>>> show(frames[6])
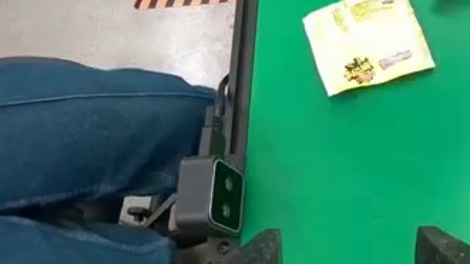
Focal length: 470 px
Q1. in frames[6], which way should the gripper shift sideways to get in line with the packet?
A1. Right

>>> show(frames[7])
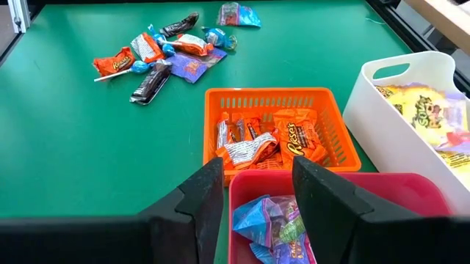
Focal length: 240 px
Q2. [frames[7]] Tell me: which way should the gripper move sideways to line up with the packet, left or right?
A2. Left

